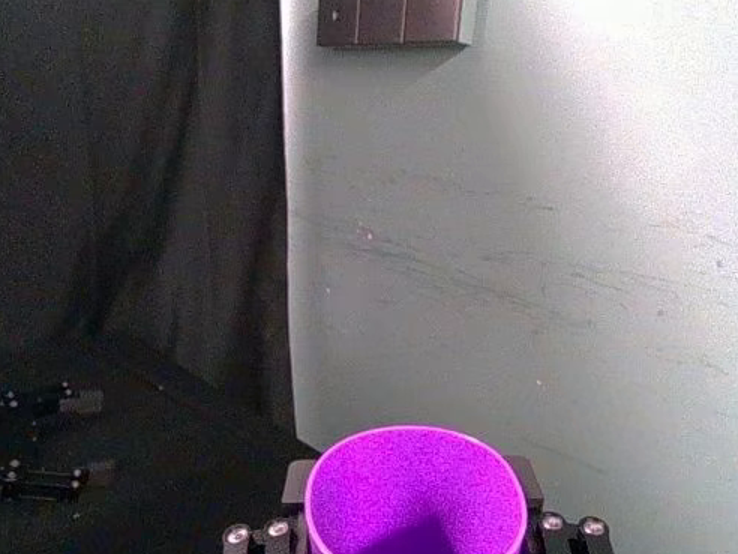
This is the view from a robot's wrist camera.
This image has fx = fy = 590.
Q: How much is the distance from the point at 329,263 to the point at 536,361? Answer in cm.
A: approx. 39.5 centimeters
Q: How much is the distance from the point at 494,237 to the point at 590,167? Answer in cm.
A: approx. 15.8 centimeters
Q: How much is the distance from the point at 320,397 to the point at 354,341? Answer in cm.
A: approx. 15.7 centimeters
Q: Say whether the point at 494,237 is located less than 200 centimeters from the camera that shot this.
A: yes
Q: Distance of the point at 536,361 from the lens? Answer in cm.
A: approx. 79.3 centimeters
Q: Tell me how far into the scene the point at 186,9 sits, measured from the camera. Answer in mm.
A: approx. 886 millimeters
